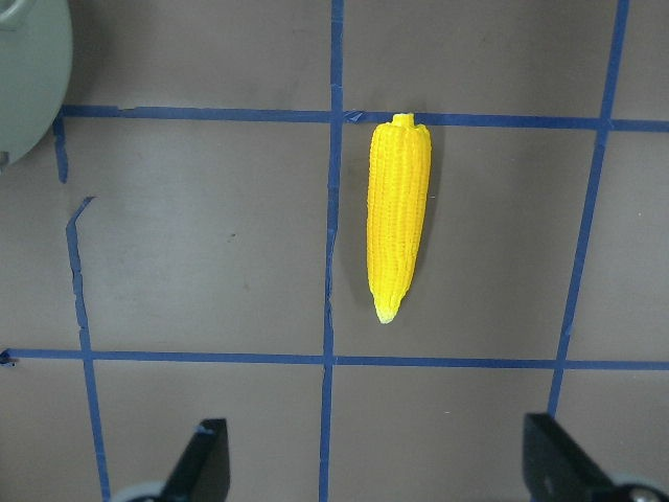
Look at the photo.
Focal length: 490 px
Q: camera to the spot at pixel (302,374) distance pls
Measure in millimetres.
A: It's about 499 millimetres away.
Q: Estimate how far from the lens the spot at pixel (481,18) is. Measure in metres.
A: I'd say 0.401 metres.
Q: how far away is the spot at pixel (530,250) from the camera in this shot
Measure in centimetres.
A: It's about 46.1 centimetres away.
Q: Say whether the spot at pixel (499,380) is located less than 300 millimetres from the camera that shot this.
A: No
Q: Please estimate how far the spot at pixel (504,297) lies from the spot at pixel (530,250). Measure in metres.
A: Looks like 0.052 metres.
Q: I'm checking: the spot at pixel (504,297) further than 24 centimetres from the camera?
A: Yes
